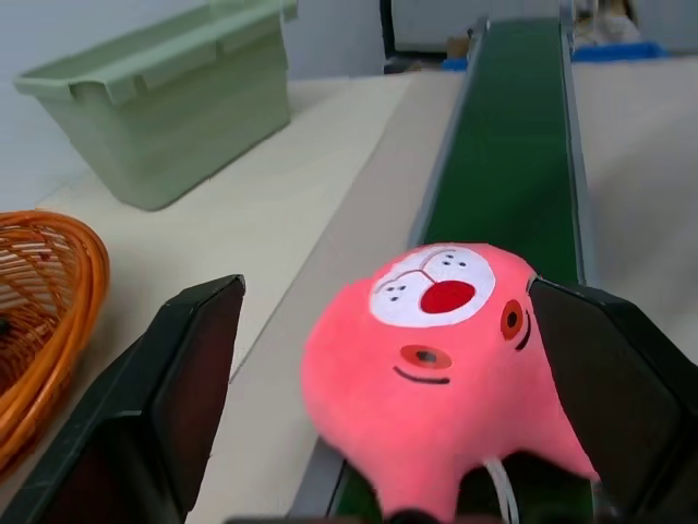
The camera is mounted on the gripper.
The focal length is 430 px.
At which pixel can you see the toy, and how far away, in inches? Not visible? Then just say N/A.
column 443, row 366, 5.5in
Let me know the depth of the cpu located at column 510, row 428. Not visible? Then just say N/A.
N/A
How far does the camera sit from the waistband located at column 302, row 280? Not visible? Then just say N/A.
N/A
